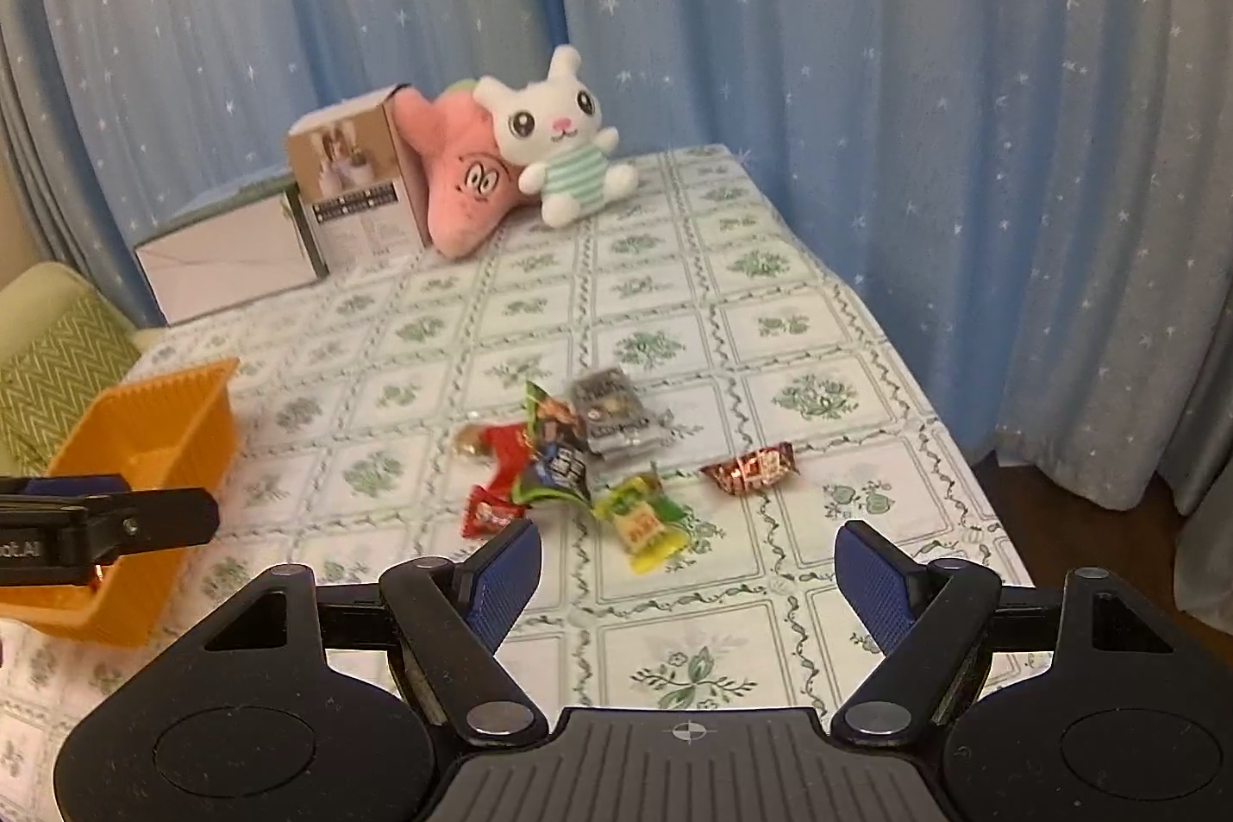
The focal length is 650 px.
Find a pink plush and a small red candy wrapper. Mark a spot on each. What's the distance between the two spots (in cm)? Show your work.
Pink plush: pixel (472, 184), depth ≈ 66.4 cm
Small red candy wrapper: pixel (754, 472), depth ≈ 35.5 cm
Difference in the image plane ≈ 38.3 cm
Depth difference = 66.4 - 35.5 = 30.9 cm
Straight-line distance = √(difference in the image plane² + depth difference²) = √(38.3² + 30.9²) = 49.2 cm
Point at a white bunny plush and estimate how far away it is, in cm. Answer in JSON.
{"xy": [548, 133], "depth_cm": 62.7}
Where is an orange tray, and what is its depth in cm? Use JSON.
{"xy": [165, 433], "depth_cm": 45.3}
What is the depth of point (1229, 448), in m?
0.922
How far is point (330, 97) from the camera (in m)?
0.910
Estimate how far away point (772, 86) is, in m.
0.848
